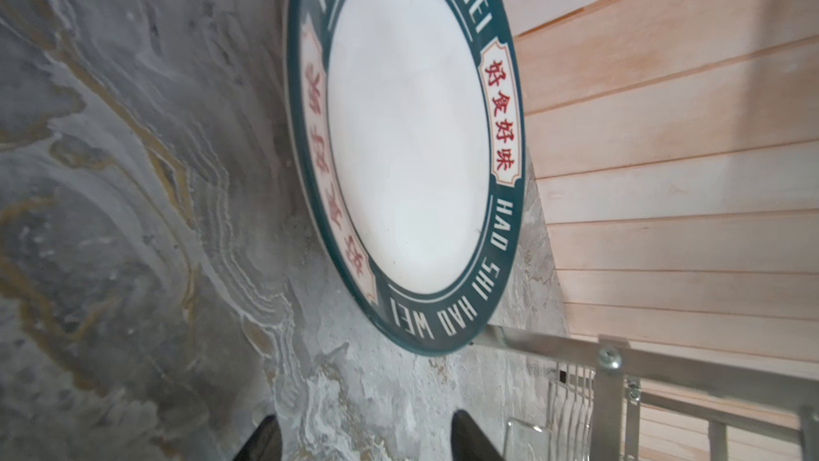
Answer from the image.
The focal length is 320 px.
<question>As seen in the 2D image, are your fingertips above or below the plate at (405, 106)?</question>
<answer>below</answer>
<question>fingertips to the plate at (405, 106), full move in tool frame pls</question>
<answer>right: 1.9 centimetres, up: 7.2 centimetres and forward: 11.2 centimetres</answer>
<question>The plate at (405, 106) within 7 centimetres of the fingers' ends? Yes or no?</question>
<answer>no</answer>
